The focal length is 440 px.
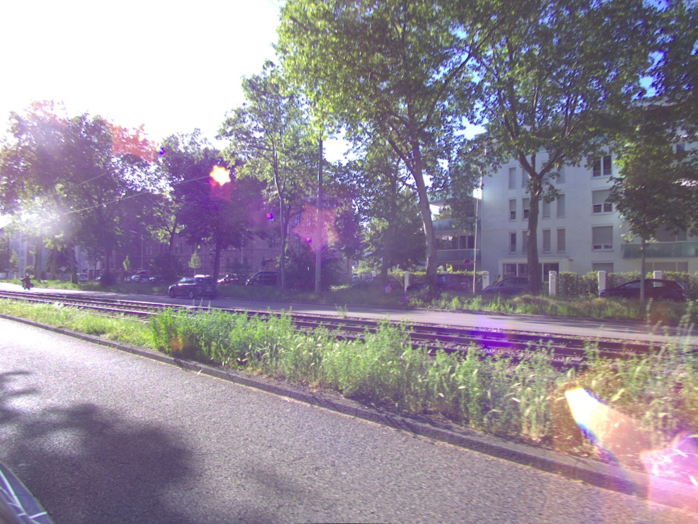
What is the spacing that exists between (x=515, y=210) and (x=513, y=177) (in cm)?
299

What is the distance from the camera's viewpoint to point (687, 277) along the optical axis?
27796 millimetres

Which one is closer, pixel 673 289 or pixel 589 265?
pixel 673 289

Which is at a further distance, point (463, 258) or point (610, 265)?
point (463, 258)

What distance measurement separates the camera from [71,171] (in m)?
41.9

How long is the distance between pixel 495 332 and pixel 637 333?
3.83m

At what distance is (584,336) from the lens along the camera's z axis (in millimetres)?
10326

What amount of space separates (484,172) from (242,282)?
22.9 metres

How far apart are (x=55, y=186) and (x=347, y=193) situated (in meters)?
38.8

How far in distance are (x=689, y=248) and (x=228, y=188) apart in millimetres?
41166

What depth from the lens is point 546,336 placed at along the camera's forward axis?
10.7m

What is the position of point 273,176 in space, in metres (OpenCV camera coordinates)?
(-5.30, -5.88, 30.67)

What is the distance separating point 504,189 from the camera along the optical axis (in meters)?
40.3

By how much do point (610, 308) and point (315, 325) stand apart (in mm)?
12239

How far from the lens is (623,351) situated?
8.87 metres

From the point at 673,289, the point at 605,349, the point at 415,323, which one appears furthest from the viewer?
the point at 673,289

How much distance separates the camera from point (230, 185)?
4446 cm

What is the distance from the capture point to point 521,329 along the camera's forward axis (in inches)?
474

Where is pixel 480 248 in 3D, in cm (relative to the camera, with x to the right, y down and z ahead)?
(1256, -126, 4158)

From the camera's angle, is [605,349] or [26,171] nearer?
[605,349]

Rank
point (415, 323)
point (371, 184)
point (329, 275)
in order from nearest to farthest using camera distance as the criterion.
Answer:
point (415, 323) < point (371, 184) < point (329, 275)

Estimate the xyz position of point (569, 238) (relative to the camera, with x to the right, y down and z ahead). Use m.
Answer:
(18.56, -1.95, 36.60)

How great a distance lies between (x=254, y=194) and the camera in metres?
36.1
